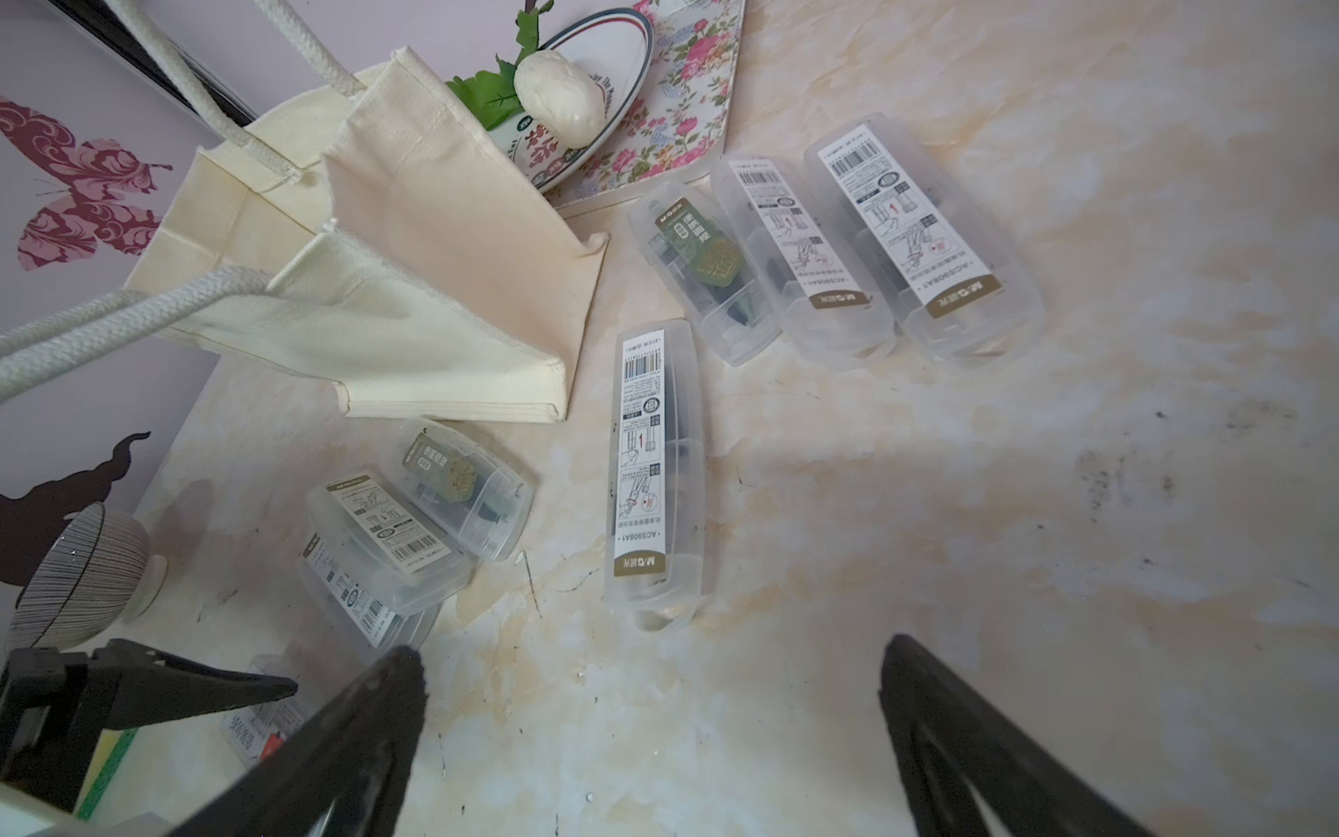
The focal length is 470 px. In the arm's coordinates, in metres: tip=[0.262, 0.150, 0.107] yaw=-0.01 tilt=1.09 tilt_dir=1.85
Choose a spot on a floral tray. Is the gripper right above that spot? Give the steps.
Floral tray: pixel (667, 141)
Where the gripper would land: (784, 690)
Offset right in the image: about -0.034 m
Offset up in the image: about 0.312 m
Image right, in the arm's axes = (cos(yaw), sin(yaw)) = (cos(-0.01), sin(-0.01)) = (1.000, -0.010)
Image up, in the arm's axes = (-sin(yaw), cos(yaw)) = (0.010, 1.000)
Move = offset right * image right + offset up * image up = -0.034 * (1.000, -0.010) + 0.312 * (0.010, 1.000) = (-0.031, 0.312) m
Goal = tip + move = (0.262, 0.150) + (-0.031, 0.312) = (0.231, 0.462) m
Length of the move = sqrt((-0.031)^2 + 0.312^2) = 0.314 m
Lined up (within 0.02 m)? 0.314 >= 0.02, so no
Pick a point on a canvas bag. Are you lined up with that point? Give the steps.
Canvas bag: pixel (397, 271)
Where the gripper would land: (784, 690)
Offset right in the image: about -0.110 m
Offset up in the image: about 0.137 m
Image right, in the arm's axes = (cos(yaw), sin(yaw)) = (cos(-0.01), sin(-0.01)) = (1.000, -0.010)
Image up, in the arm's axes = (-sin(yaw), cos(yaw)) = (0.010, 1.000)
Move = offset right * image right + offset up * image up = -0.110 * (1.000, -0.010) + 0.137 * (0.010, 1.000) = (-0.109, 0.138) m
Goal = tip + move = (0.262, 0.150) + (-0.109, 0.138) = (0.153, 0.288) m
Length of the move = sqrt((-0.109)^2 + 0.138^2) = 0.176 m
Lined up (within 0.02 m)? 0.176 >= 0.02, so no
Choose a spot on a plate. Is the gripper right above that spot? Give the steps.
Plate: pixel (607, 42)
Where the gripper would land: (784, 690)
Offset right in the image: about -0.076 m
Offset up in the image: about 0.438 m
Image right, in the arm's axes = (cos(yaw), sin(yaw)) = (cos(-0.01), sin(-0.01)) = (1.000, -0.010)
Image up, in the arm's axes = (-sin(yaw), cos(yaw)) = (0.010, 1.000)
Move = offset right * image right + offset up * image up = -0.076 * (1.000, -0.010) + 0.438 * (0.010, 1.000) = (-0.072, 0.439) m
Goal = tip + move = (0.262, 0.150) + (-0.072, 0.439) = (0.190, 0.589) m
Length of the move = sqrt((-0.072)^2 + 0.439^2) = 0.445 m
Lined up (within 0.02 m)? 0.445 >= 0.02, so no
